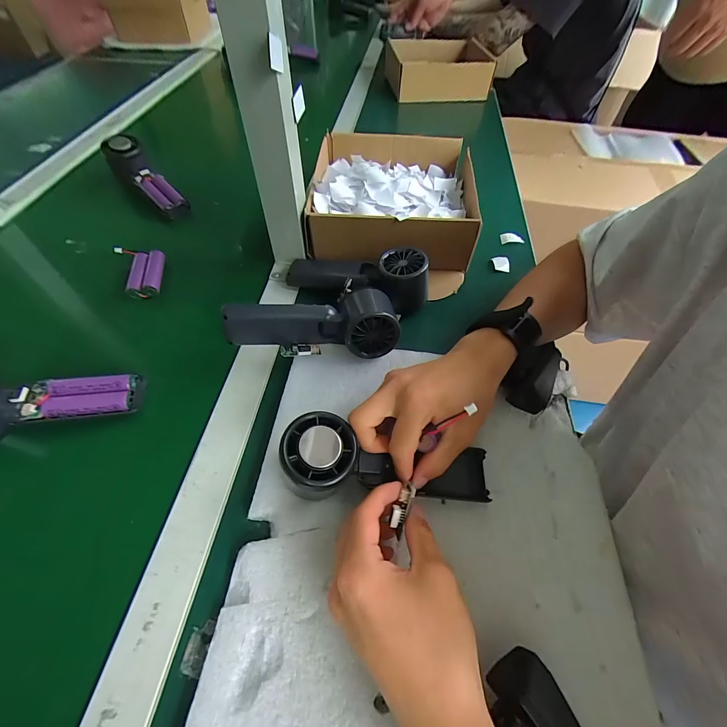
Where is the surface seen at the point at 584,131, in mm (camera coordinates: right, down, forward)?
(569, -598, 888)

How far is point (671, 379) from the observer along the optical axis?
24.6 cm

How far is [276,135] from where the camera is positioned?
1.043 feet

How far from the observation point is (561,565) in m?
0.250

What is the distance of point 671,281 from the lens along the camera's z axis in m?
0.258

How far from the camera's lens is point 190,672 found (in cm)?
22.2

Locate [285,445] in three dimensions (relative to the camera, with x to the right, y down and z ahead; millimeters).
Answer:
(-55, 58, 241)

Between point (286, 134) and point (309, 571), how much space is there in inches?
14.65

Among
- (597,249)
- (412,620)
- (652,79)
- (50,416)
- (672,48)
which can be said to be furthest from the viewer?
(652,79)

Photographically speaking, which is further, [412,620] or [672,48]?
[672,48]

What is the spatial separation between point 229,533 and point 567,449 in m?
0.294

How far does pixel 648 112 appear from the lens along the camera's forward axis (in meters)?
0.990

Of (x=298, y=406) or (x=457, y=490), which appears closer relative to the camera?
(x=457, y=490)

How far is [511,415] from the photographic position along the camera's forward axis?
32.2 cm

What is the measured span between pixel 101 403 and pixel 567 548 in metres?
0.406

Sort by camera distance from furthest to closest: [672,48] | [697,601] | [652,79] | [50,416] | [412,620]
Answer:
1. [652,79]
2. [672,48]
3. [50,416]
4. [697,601]
5. [412,620]

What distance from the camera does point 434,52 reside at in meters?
0.900

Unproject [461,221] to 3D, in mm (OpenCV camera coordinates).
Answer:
(109, -159, 385)

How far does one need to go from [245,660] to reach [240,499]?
0.103 m

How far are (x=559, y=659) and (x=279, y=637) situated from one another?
7.18 inches

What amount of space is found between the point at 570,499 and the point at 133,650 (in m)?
0.334

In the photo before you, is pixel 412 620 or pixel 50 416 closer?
pixel 412 620

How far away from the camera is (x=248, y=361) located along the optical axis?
350 millimetres
